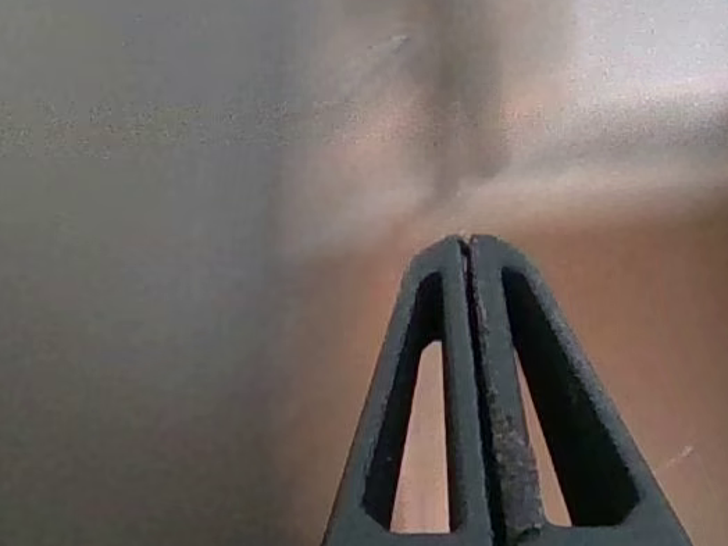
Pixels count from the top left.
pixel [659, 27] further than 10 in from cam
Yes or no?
Yes
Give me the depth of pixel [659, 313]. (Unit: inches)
27.0 in
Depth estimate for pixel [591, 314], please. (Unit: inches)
27.5 in
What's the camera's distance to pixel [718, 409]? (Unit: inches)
25.6 in
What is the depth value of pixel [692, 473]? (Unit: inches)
24.9 in
